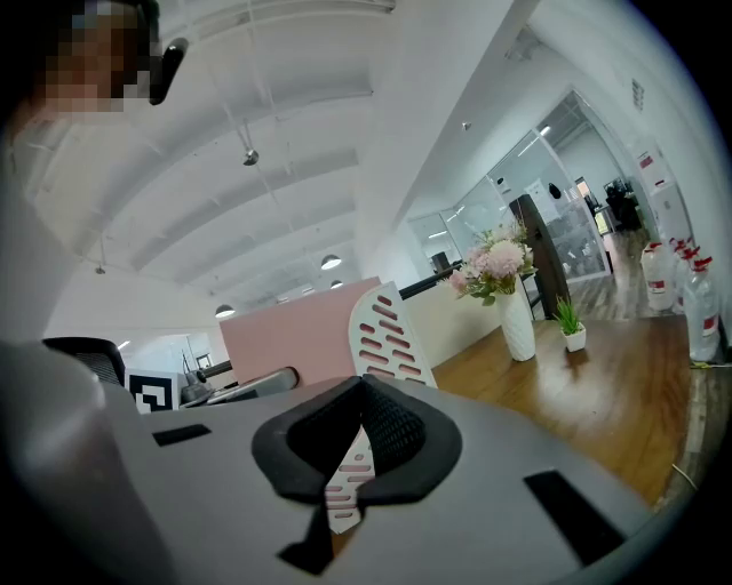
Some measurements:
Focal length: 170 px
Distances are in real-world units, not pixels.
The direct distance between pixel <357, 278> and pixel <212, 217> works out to 5.27 meters.
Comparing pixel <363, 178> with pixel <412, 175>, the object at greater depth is pixel <363, 178>.
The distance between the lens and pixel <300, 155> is 2.36 meters.
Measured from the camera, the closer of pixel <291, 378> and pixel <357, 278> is pixel <291, 378>.
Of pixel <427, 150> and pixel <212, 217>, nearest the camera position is pixel <427, 150>.
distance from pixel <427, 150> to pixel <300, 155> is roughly 2.13 meters
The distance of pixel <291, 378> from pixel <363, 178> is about 3.71 meters.
